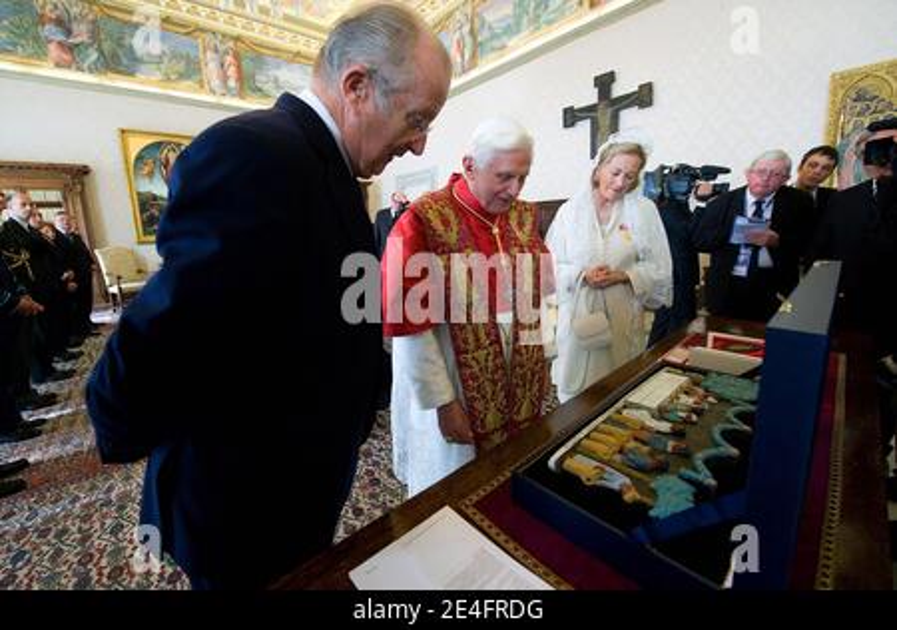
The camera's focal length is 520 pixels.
The vector from the white paper document near column 445, row 561 to the video camera near column 682, row 182 has a length of 2.6 m.
The vector from the point at column 630, row 224 to the point at column 391, row 268 has a length of 1.0 m.
The vector from the point at column 319, row 298 to the point at column 459, row 276 has a length of 0.6 m.
